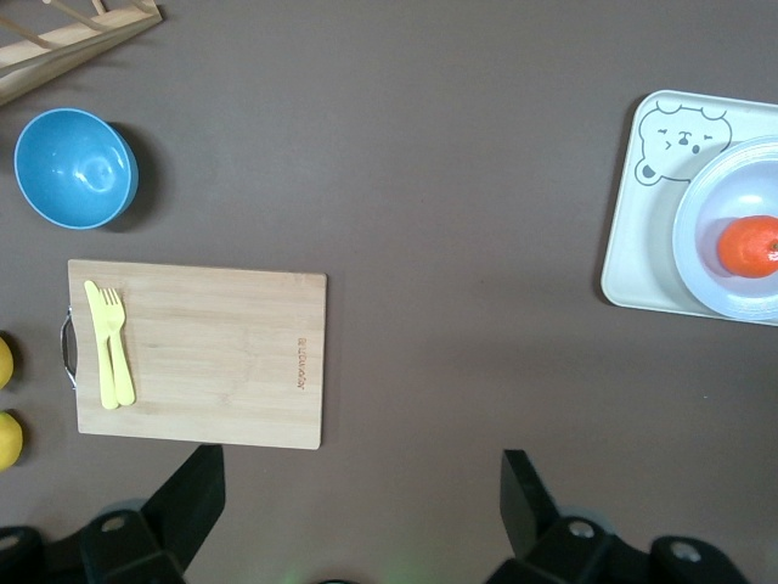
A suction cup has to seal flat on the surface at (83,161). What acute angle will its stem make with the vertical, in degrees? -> 13
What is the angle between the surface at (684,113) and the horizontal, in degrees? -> 1
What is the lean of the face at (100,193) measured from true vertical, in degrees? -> 77
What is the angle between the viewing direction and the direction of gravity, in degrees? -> 9
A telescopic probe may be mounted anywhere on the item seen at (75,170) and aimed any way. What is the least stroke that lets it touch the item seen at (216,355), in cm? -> 4.6
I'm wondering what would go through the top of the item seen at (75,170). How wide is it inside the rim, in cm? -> 12.5
